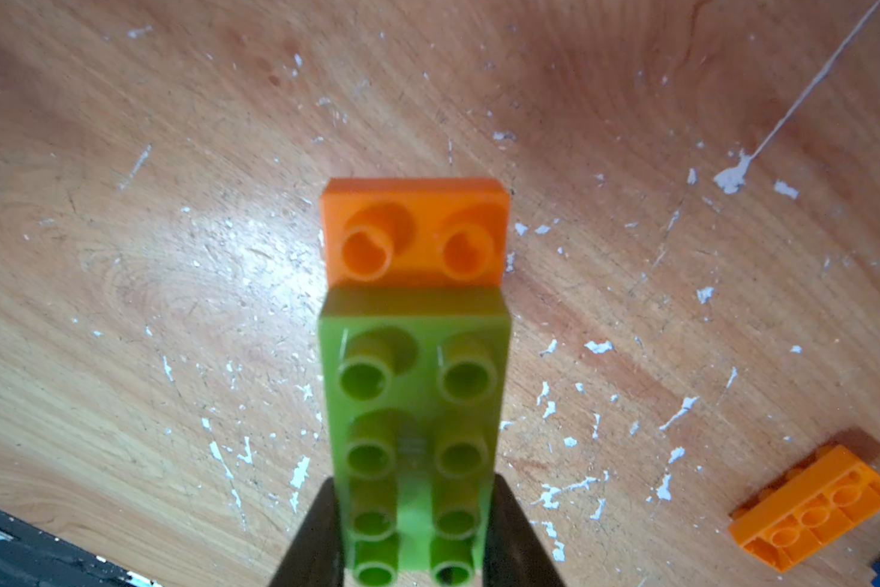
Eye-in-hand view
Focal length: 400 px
(1) How wide is the long lime green brick at column 416, row 347, so I know how far to open the claw, in inches?
Solution: The long lime green brick at column 416, row 347: about 1.2 inches.
(2) How far apart are the orange brick at column 832, row 493 and the long lime green brick at column 416, row 347 in real space, point to point, in inches?
Solution: Best guess: 9.3 inches.
